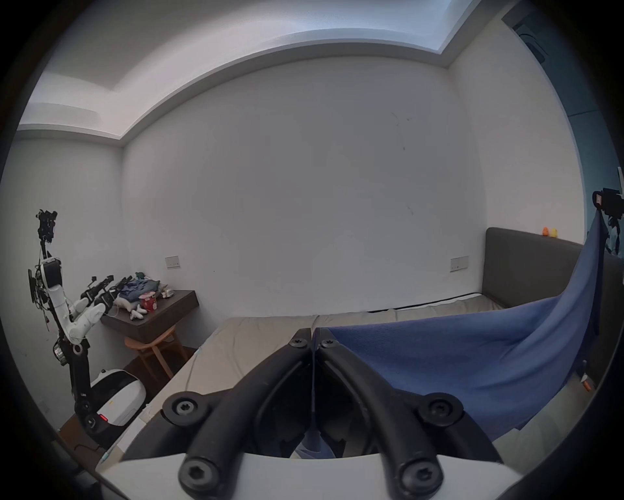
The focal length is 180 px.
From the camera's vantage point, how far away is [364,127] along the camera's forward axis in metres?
0.944

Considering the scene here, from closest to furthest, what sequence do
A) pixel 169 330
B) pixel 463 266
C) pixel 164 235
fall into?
pixel 169 330 → pixel 463 266 → pixel 164 235

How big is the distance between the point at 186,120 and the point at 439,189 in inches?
76.44

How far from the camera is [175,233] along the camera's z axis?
1.192m

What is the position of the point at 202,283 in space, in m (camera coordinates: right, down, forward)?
(-0.848, 0.252, 1.250)

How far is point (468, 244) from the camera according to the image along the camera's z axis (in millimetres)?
1005

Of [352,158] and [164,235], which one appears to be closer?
[352,158]

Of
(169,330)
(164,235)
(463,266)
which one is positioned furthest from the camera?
(164,235)

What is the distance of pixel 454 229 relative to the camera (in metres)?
1.002

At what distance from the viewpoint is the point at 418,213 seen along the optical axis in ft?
3.327

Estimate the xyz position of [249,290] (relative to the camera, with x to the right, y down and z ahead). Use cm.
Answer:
(-43.7, 27.6, 121.5)

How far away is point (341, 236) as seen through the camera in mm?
1087

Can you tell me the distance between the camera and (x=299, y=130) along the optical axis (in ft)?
3.225

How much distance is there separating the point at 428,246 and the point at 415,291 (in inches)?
12.38

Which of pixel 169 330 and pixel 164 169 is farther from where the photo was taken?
pixel 164 169

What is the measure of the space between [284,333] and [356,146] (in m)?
1.202

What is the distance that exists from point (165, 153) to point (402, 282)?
2076 millimetres

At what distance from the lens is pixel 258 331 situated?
1.073m

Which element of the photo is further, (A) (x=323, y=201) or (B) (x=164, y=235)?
(B) (x=164, y=235)

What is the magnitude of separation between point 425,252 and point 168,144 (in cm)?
213.3

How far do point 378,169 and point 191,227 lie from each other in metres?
1.327

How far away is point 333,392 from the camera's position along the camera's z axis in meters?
0.071

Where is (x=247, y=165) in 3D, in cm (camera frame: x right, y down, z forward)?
(-41.4, -54.5, 105.2)
